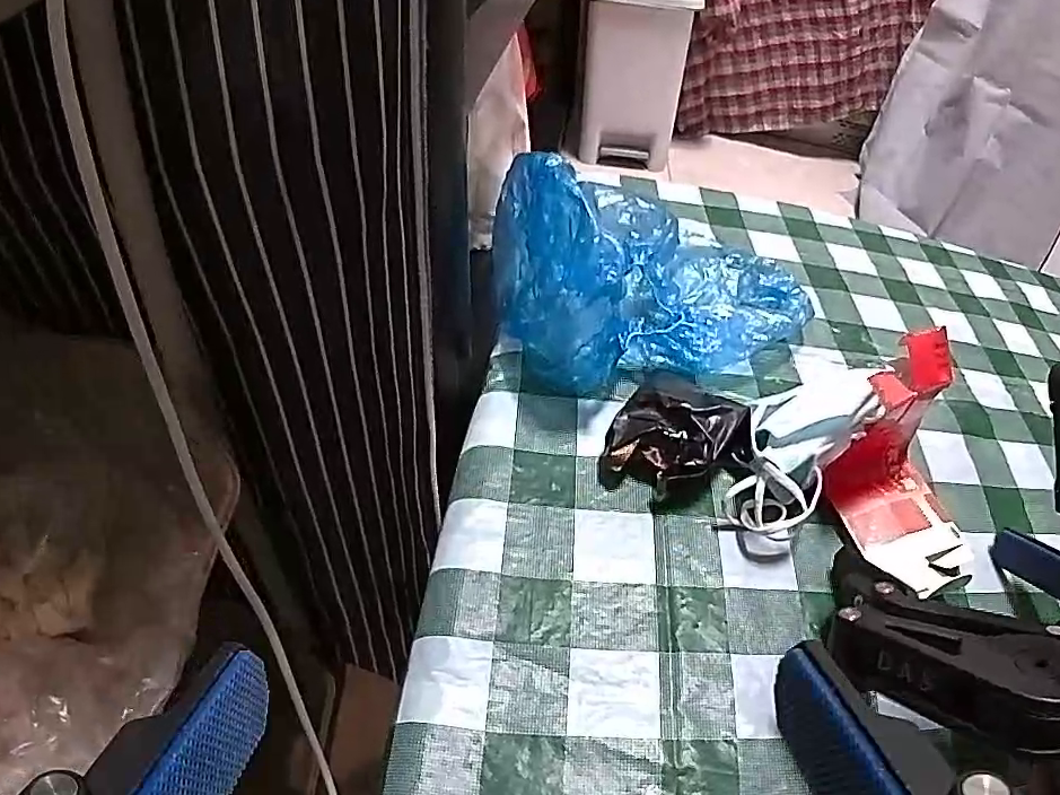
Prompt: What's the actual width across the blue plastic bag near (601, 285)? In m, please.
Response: 0.124 m.

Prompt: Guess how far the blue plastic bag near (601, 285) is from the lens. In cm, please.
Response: 26.4 cm.

